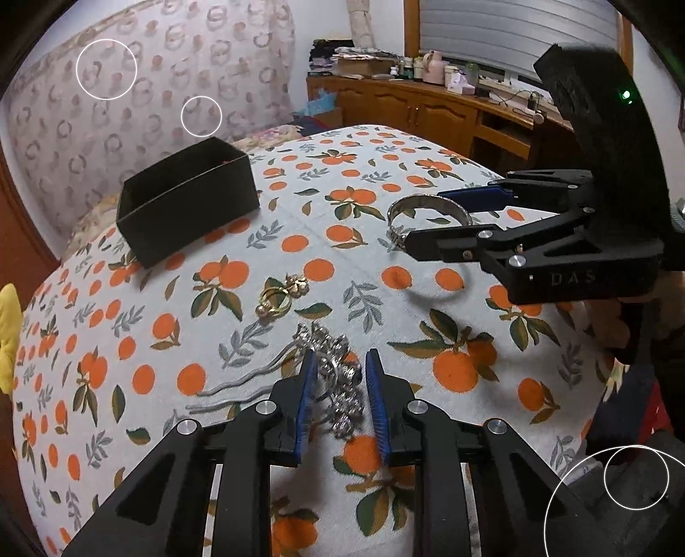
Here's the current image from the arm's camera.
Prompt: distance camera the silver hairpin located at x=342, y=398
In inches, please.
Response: About 4.9 inches

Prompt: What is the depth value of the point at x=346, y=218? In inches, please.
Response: About 8.7 inches

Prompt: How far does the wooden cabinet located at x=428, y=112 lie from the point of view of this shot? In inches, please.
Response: About 44.7 inches

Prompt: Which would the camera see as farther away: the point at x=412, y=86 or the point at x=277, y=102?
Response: The point at x=277, y=102

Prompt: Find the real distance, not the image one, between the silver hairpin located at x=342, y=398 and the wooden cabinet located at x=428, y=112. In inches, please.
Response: About 59.8 inches

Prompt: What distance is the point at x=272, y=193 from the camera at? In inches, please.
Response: About 10.0 inches

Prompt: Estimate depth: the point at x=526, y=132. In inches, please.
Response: About 33.6 inches

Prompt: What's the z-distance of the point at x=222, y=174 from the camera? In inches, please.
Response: About 7.5 inches

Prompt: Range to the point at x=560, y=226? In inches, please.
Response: About 3.4 inches

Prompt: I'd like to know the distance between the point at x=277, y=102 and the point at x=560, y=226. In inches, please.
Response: About 89.2 inches

